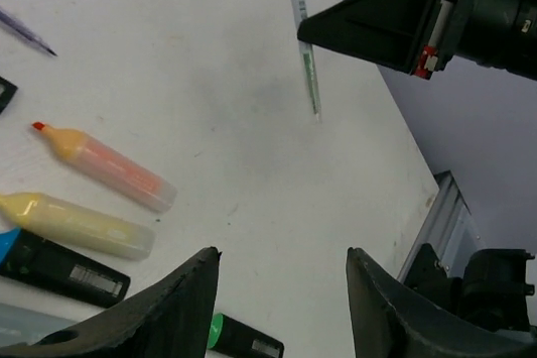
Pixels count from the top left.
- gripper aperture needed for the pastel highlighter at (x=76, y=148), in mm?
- The pastel highlighter at (x=76, y=148) is approximately 23 mm in width.
